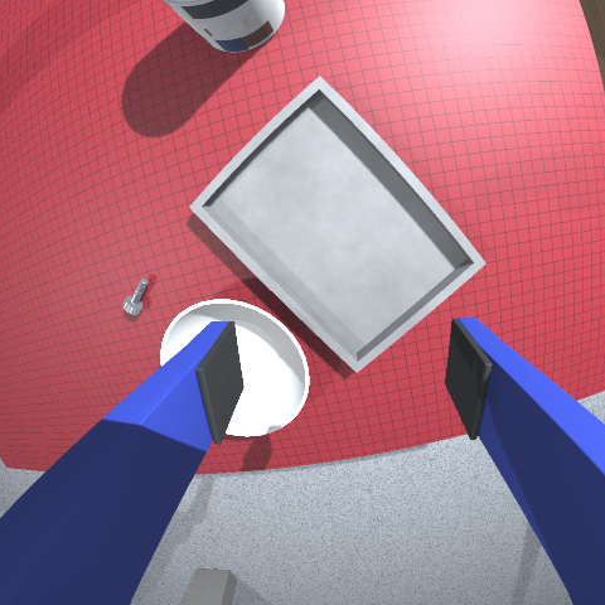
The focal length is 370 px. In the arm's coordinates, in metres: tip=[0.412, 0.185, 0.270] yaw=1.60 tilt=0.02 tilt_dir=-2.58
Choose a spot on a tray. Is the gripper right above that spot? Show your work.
Tray: pixel (337, 226)
Spot straight below the gripper: (344, 246)
Offset right in the picture ≈ -0.006 m
Offset up in the picture ≈ 0.017 m
Picture right, in the arm's axes = (cos(yaw), sin(yaw)) = (cos(1.60), sin(1.60)) = (-0.029, 1.000)
Picture up, in the arm's axes = (-sin(yaw), cos(yaw)) = (-1.000, -0.029)
Move = offset right × picture right + offset up × picture up = -0.006 × (-0.029, 1.000) + 0.017 × (-1.000, -0.029) = (-0.017, -0.006) m
Target = tip + move = (0.412, 0.185) + (-0.017, -0.006) = (0.395, 0.179) m
Length of the move = √((-0.017)² + (-0.006)²) = 0.018 m
Lined up (within 0.02 m)? 0.018 < 0.02, so yes
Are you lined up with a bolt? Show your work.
Bolt: pixel (134, 300)
Spot straight below the gripper: (344, 246)
Offset right in the picture ≈ -0.198 m
Offset up in the picture ≈ -0.041 m
Picture right, in the arm's axes = (cos(yaw), sin(yaw)) = (cos(1.60), sin(1.60)) = (-0.029, 1.000)
Picture up, in the arm's axes = (-sin(yaw), cos(yaw)) = (-1.000, -0.029)
Move = offset right × picture right + offset up × picture up = -0.198 × (-0.029, 1.000) + (-0.041) × (-1.000, -0.029) = (0.047, -0.197) m
Target = tip + move = (0.412, 0.185) + (0.047, -0.197) = (0.459, -0.012) m
Length of the move = √(0.047² + (-0.197)²) = 0.203 m
Lined up (within 0.02 m)? 0.203 ≥ 0.02, so no
